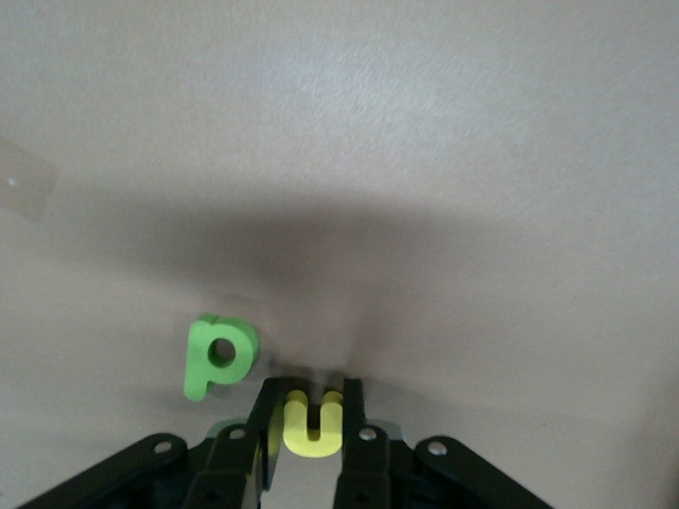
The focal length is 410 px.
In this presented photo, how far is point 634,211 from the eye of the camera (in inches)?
5.79

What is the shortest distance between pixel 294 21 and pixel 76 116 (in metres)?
0.08

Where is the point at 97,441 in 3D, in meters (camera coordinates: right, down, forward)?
(-0.100, 0.076, 0.166)

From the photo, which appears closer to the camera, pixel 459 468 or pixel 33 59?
pixel 459 468

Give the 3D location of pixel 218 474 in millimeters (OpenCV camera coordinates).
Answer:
(-28, 49, 92)

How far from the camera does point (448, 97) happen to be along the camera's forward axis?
0.14m

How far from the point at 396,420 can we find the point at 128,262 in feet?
0.39

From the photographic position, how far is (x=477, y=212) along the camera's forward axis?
0.15m

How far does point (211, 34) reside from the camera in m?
0.14

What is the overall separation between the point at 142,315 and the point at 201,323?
0.085 ft

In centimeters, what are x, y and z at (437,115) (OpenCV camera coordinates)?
(3.3, -4.9, 14.1)

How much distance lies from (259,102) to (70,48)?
65 mm

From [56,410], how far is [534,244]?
19.7cm

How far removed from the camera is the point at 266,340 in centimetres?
15.7

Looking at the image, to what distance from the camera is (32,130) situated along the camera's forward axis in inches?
5.59

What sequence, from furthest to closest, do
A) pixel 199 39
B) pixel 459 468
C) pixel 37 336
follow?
pixel 37 336
pixel 199 39
pixel 459 468

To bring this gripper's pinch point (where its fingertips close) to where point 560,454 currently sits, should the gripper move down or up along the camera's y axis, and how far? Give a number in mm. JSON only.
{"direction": "down", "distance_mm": 22}

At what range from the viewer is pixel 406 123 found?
0.14 m

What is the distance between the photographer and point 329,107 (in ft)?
0.46

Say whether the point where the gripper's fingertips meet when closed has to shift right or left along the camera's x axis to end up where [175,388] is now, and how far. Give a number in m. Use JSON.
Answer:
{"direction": "left", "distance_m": 0.055}

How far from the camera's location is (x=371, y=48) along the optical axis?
0.448ft

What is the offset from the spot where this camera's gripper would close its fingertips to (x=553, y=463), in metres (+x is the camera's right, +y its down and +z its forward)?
(0.098, 0.026, 0.004)

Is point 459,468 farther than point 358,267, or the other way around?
point 358,267

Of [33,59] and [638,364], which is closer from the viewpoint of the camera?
[33,59]

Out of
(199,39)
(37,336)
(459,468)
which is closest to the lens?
(459,468)

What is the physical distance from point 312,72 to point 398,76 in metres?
0.03

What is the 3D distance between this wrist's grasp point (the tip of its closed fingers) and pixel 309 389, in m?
0.008
